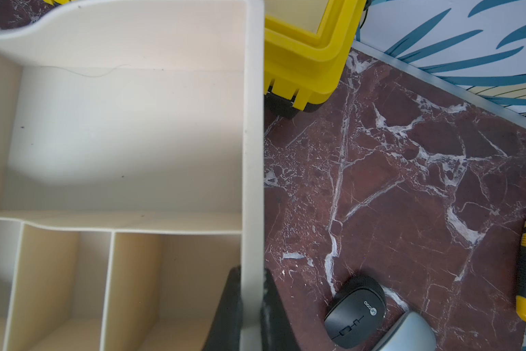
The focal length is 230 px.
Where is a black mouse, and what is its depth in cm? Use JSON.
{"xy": [357, 306], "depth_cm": 32.3}
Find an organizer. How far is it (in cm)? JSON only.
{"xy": [314, 5], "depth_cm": 21.9}
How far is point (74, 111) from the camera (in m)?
0.15
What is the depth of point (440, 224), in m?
0.37
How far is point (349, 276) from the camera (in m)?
0.35
